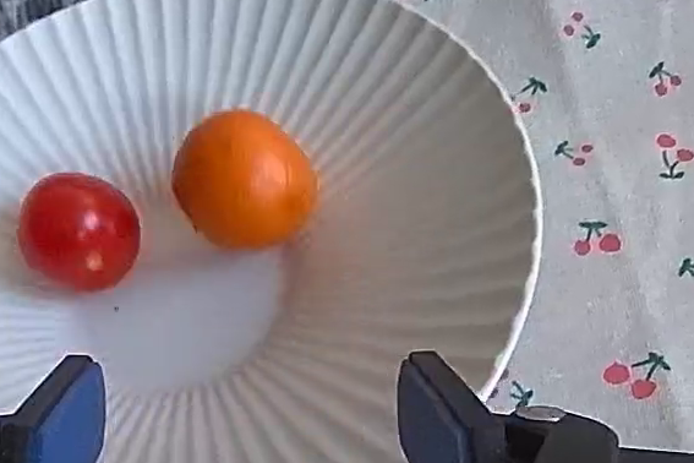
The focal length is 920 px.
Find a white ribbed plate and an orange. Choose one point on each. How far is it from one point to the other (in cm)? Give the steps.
White ribbed plate: pixel (247, 450), depth ≈ 21.9 cm
Orange: pixel (247, 184), depth ≈ 26.3 cm
Offset in the image plane ≈ 6.5 cm
Depth offset = 26.3 − 21.9 = 4.4 cm
Distance = √(offset in the image plane² + depth offset²) = √(6.5² + 4.4²) = 7.8 cm
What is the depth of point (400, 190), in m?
0.258
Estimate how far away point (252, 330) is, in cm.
26.1
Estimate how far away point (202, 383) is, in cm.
25.3
